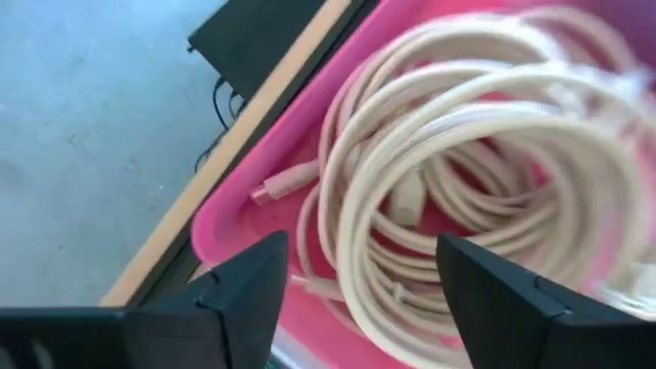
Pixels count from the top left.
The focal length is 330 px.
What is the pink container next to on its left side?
The pink container is next to a light wooden edge.
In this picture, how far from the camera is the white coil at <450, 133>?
12.6 cm
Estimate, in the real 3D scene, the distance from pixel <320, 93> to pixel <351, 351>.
13.6 cm
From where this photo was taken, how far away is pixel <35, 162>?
104.8 cm
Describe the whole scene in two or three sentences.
A pink container full of coiled, pale cables sits beside a light wooden edge, with a grey surface beyond it. Two black gripper fingers reach in from the bottom of the view. A flat black object with thin dark wires is near the top left.
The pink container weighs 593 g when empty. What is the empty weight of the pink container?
593 g
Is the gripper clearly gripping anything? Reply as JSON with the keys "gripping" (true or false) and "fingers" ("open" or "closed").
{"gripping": false, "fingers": "open"}
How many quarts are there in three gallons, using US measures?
There are 12 quarts in three US gallons.
